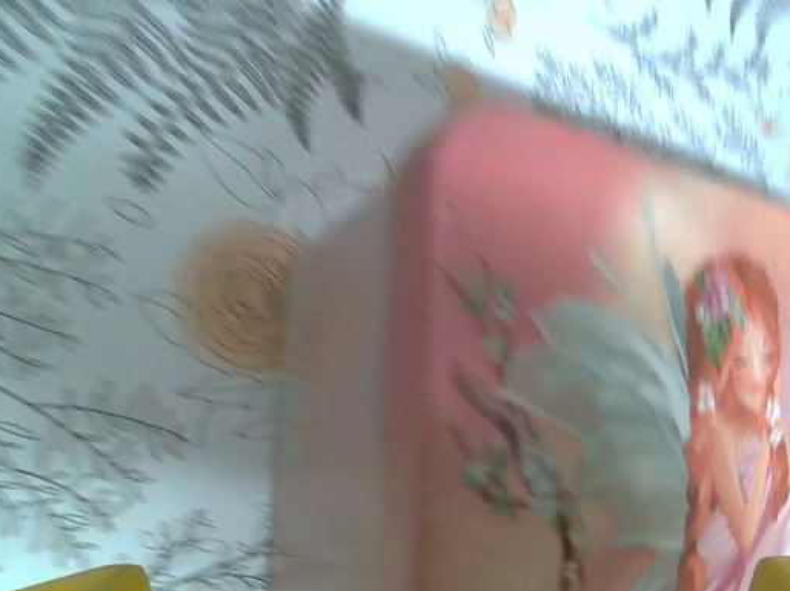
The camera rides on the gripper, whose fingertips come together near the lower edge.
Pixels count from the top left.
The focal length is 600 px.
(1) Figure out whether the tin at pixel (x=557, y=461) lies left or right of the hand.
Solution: right
